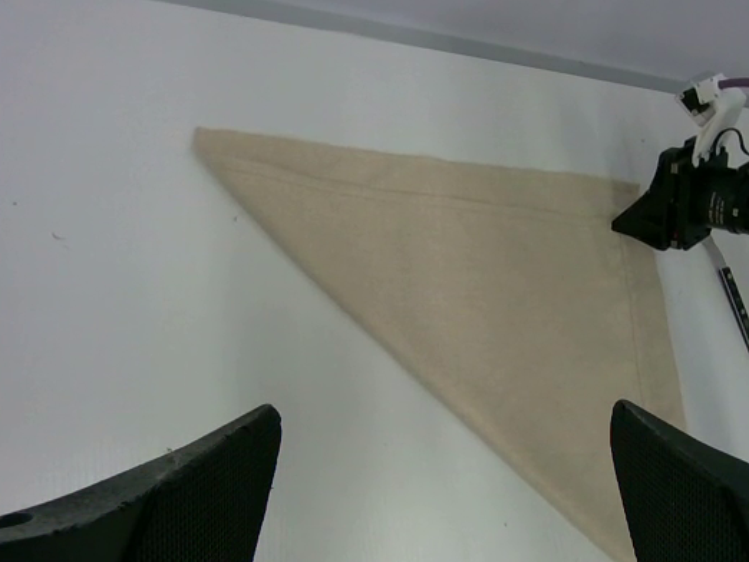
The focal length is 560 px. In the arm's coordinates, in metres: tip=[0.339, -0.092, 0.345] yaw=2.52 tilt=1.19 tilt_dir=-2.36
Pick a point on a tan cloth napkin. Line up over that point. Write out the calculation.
Tan cloth napkin: at (487, 274)
Spot straight below the gripper: (284, 467)
Gap right in the image ~ 0.182 m
Gap up in the image ~ 0.191 m
Image right, in the arm's axes = (cos(yaw), sin(yaw)) = (cos(2.52), sin(2.52)) = (-0.813, 0.582)
Image up, in the arm's axes = (-sin(yaw), cos(yaw)) = (-0.582, -0.813)
Move = gap right * image right + gap up * image up = 0.182 * (-0.813, 0.582) + 0.191 * (-0.582, -0.813) = (-0.259, -0.049) m
Goal = tip + move = (0.339, -0.092) + (-0.259, -0.049) = (0.080, -0.141) m
Distance to move = sqrt((-0.259)**2 + (-0.049)**2) = 0.264 m
Lined up already (within 0.02 m)? 0.264 >= 0.02, so no
